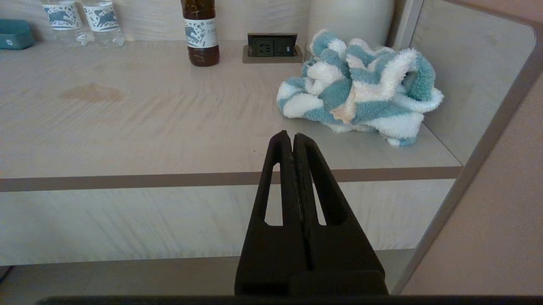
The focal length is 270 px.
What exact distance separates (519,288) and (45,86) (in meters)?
0.74

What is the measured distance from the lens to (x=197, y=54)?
54.3 cm

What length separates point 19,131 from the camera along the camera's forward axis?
1.197 feet

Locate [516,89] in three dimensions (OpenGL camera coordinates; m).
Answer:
(0.235, 0.063, -0.259)

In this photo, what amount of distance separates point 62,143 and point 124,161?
98 millimetres

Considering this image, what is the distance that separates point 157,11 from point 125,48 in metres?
0.12

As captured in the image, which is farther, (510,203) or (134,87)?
(134,87)

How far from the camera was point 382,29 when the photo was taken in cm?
42.1

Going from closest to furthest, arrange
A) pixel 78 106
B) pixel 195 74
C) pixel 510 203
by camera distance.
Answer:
pixel 510 203 → pixel 78 106 → pixel 195 74

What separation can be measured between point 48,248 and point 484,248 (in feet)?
1.81

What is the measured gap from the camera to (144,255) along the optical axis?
1.256ft

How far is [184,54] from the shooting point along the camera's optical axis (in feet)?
2.02

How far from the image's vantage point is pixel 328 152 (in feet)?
1.09

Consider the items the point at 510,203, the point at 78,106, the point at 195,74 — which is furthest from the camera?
the point at 195,74

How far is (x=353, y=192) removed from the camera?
0.32m

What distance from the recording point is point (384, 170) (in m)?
0.31

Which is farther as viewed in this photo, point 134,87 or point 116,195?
point 134,87

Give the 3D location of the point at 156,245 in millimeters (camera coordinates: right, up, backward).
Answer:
(-159, -124, -371)

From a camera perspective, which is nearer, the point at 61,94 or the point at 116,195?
the point at 116,195

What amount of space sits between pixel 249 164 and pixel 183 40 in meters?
0.52

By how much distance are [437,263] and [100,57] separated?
756mm

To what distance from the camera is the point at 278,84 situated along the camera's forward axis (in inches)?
19.45

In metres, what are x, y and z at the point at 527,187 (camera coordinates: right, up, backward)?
(0.254, -0.033, -0.269)
